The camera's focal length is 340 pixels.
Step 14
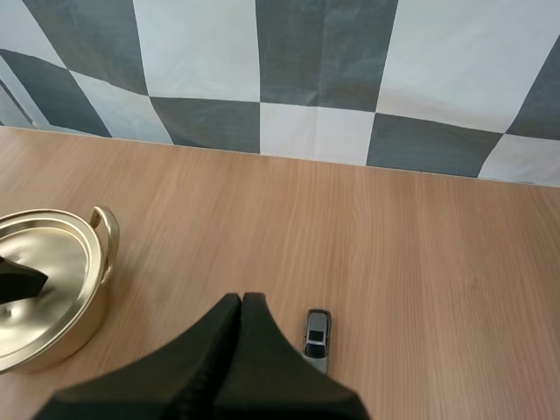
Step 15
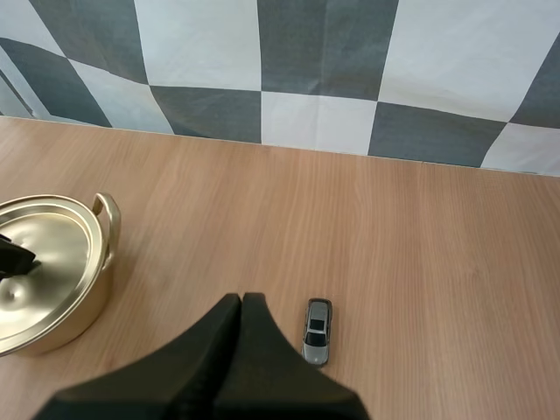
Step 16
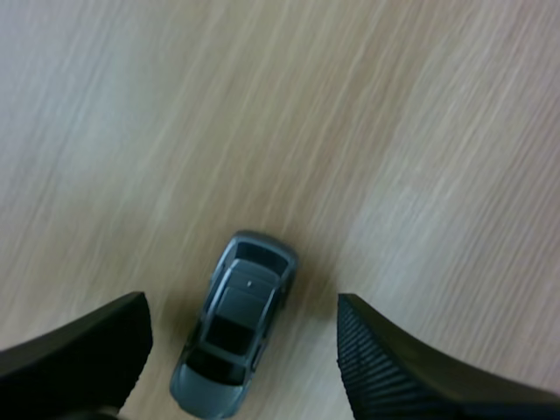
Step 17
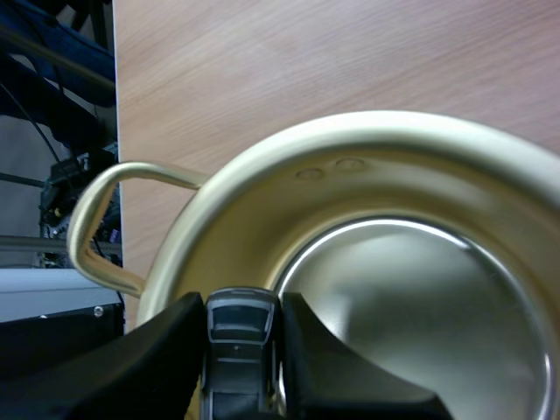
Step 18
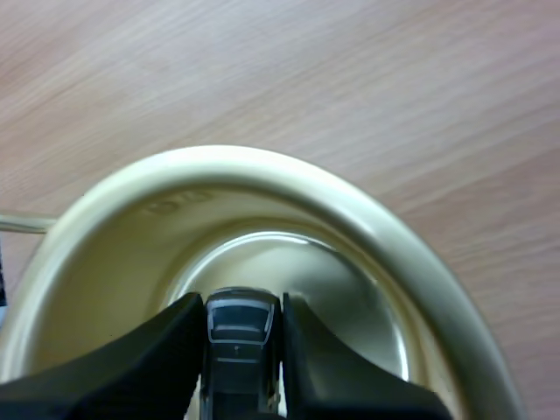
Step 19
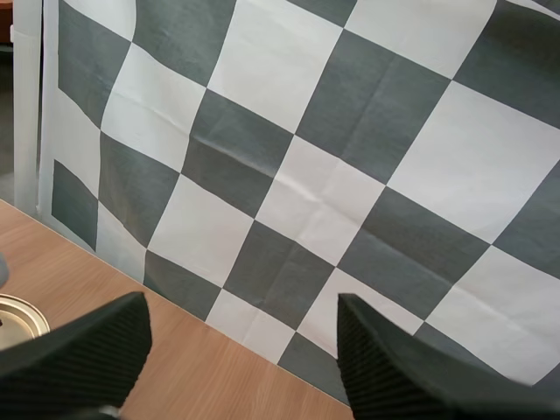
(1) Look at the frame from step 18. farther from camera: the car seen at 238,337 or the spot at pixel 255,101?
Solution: Of the car seen at 238,337 and the spot at pixel 255,101, the one farther from the camera is the spot at pixel 255,101.
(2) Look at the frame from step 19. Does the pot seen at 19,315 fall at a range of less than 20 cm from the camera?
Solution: No.
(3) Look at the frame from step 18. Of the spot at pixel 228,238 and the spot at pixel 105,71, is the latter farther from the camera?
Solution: Yes.
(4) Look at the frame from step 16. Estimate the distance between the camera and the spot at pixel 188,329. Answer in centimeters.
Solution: Measured from the camera, the spot at pixel 188,329 is 13 cm away.
